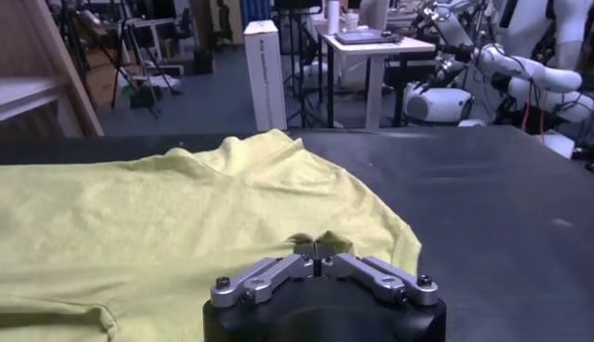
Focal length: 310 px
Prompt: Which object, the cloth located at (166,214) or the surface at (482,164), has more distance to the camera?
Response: The surface at (482,164) lies farther out.

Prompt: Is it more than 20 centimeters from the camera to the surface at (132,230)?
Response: Yes.

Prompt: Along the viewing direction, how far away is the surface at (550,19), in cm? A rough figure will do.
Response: Somewhere near 134 centimeters.

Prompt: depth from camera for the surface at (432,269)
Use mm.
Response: Close to 245 millimeters.

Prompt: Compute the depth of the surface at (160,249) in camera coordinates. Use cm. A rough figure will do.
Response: Roughly 28 centimeters from the viewpoint.

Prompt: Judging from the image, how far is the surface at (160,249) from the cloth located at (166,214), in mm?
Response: They're about 54 millimeters apart.

